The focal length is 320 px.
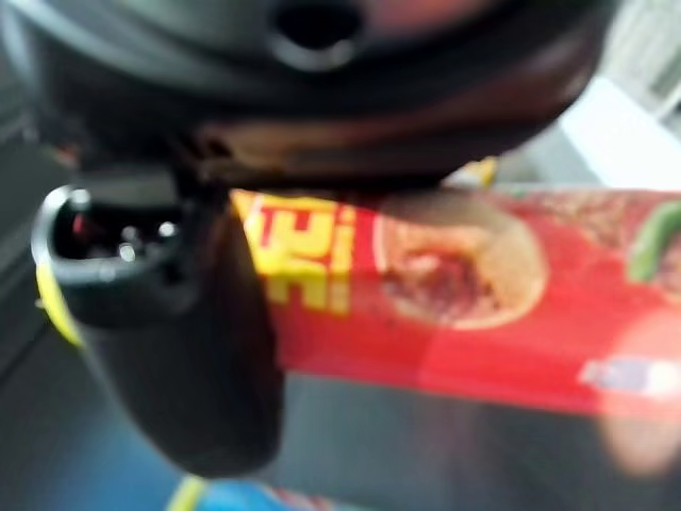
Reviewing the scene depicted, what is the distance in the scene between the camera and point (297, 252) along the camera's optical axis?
8.0 centimetres

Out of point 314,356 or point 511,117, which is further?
point 314,356

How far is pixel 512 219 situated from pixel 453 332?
0.031 metres

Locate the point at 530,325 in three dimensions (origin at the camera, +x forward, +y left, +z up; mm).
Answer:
(75, -45, -14)

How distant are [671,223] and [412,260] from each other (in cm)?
5.9

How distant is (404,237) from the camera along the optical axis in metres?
0.079

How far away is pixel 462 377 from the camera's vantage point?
0.262ft

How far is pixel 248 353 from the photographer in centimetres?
7.2

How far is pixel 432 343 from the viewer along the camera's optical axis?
3.10 inches

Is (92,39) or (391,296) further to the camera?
(391,296)

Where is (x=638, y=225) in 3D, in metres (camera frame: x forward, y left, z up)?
(0.074, -0.069, 0.009)

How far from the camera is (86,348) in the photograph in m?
0.060

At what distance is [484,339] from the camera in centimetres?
7.7

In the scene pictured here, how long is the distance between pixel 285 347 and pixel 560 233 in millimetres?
73

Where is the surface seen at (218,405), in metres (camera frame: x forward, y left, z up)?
(0.073, 0.027, -0.031)

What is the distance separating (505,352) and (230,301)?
64 millimetres

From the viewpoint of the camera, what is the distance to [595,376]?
2.99 inches

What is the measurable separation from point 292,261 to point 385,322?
2.7 cm

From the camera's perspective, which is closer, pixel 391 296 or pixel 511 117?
pixel 511 117

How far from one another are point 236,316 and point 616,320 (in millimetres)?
85

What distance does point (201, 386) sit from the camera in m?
0.068
